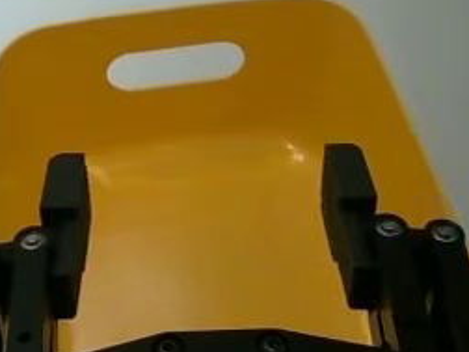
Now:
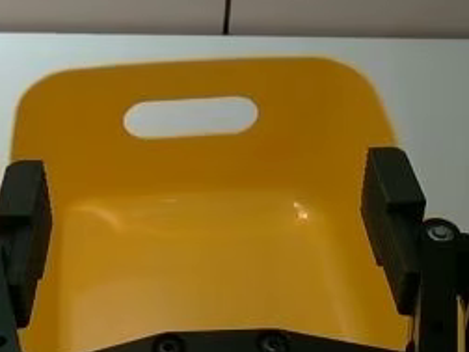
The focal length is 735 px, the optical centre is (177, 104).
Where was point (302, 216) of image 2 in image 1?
[297, 158]
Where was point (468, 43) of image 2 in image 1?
out of view
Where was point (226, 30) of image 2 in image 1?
out of view
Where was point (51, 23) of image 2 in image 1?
out of view
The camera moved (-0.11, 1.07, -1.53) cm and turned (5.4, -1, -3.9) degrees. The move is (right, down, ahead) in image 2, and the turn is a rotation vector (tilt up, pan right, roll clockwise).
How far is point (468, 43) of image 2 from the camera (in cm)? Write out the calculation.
Match in image 1: out of view, so can't triangulate
Depth by eye ≈ 62.6 cm
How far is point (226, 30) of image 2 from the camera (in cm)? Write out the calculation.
Match in image 1: out of view, so can't triangulate
Depth by eye ≈ 63.0 cm
